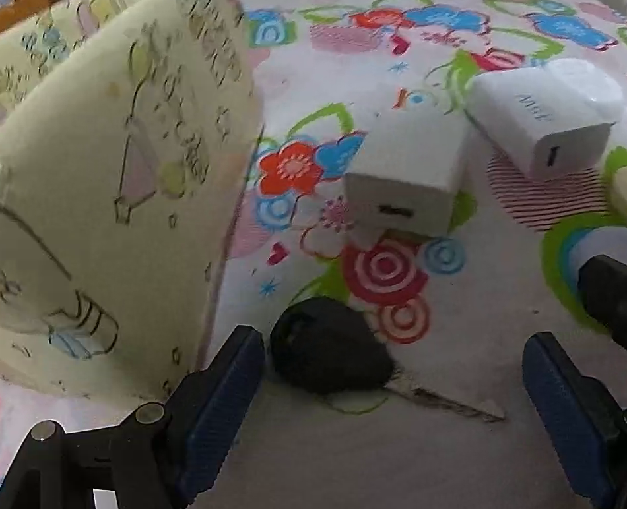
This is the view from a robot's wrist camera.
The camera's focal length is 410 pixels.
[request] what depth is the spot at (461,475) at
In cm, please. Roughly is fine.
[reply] It's about 9 centimeters away.
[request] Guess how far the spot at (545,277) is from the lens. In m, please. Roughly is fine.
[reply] I'd say 0.13 meters.
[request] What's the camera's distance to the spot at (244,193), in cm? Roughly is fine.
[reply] I'd say 18 centimeters.
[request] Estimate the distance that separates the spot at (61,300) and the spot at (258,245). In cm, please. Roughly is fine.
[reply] Roughly 10 centimeters in a straight line.
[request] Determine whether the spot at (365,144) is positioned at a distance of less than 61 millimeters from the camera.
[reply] No.
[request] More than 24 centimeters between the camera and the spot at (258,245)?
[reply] No.
